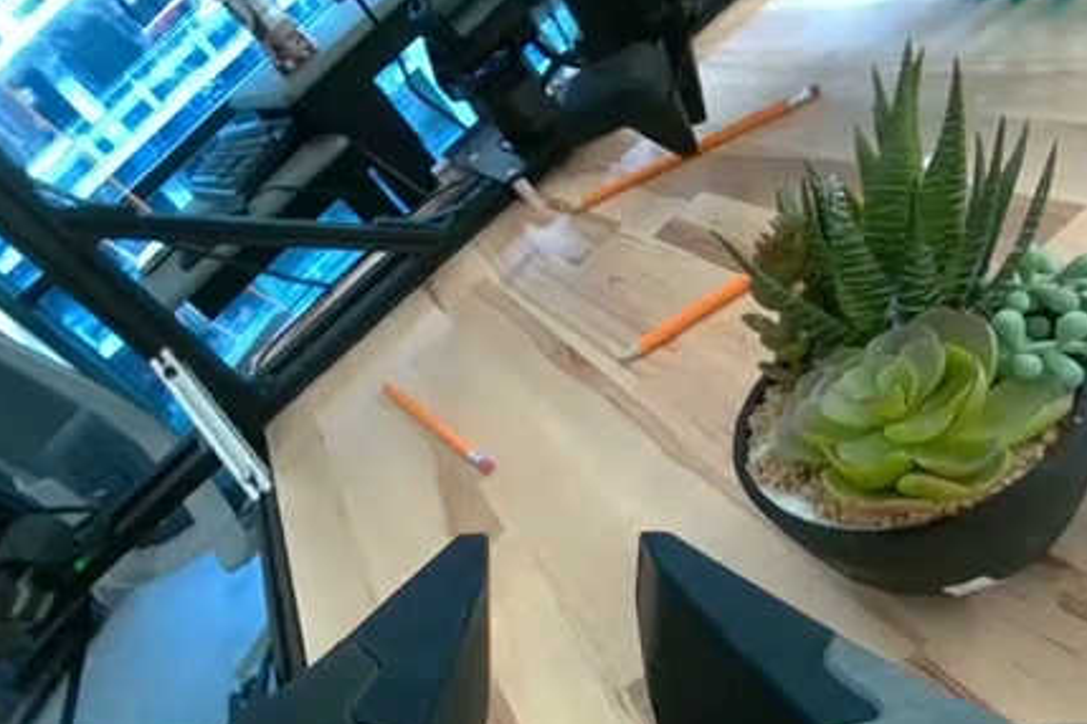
how far apart the pencil @ (409,403) and the plant @ (903,424)
roughly 15.6 in
What's the depth to the plant @ (903,424)?
roughly 8.5 in
Can I get the width of the plant @ (903,424)?
roughly 2.4 in
